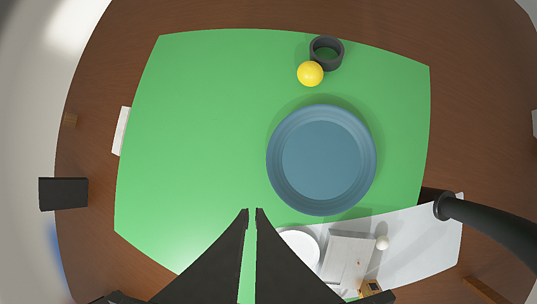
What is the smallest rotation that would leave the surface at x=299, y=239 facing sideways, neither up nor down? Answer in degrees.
89°

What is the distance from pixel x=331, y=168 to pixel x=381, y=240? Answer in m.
0.231 m

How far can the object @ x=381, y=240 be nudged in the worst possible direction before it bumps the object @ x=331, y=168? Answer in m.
0.118 m

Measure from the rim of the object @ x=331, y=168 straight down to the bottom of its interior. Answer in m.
0.020 m

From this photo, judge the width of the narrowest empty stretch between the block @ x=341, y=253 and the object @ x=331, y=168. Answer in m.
0.040 m

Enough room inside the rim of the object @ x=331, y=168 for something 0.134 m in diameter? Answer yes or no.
yes

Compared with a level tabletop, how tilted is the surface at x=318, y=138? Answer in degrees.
0°

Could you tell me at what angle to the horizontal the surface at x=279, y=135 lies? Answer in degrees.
29°

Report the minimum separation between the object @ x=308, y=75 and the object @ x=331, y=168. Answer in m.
0.048 m

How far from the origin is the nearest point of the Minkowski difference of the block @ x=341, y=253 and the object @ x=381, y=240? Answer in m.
0.016 m

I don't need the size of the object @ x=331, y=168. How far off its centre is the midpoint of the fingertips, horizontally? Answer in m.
0.095 m

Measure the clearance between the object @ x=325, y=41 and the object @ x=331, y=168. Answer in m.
0.105 m

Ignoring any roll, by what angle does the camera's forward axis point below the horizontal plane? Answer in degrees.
78°

